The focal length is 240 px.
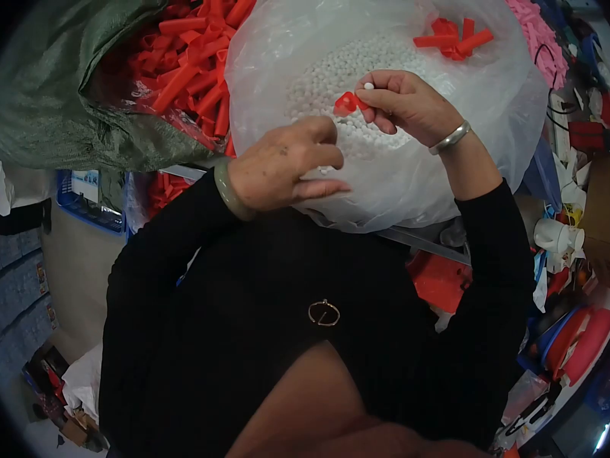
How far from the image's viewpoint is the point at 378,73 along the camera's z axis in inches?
8.22

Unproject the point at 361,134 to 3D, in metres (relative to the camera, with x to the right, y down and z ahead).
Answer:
(0.093, -0.159, 0.365)

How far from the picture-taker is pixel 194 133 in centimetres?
31.3

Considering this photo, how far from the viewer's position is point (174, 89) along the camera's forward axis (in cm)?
26.1

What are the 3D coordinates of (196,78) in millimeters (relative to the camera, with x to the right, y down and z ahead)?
(-167, -227, 275)

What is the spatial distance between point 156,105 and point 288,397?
1.294 ft

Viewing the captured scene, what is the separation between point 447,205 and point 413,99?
6.97 inches

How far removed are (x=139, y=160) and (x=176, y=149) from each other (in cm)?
7.0

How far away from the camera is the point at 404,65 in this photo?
31.8 centimetres

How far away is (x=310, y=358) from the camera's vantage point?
16.1cm

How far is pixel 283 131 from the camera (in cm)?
21.9

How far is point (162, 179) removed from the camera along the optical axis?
2.690 feet

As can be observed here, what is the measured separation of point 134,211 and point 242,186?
804 mm

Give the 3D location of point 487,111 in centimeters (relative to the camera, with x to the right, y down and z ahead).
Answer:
(24.9, -16.3, 21.9)

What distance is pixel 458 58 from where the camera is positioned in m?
0.283

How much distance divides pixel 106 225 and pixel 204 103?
3.043 feet

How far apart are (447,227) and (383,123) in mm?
308

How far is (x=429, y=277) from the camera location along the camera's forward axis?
2.148 feet
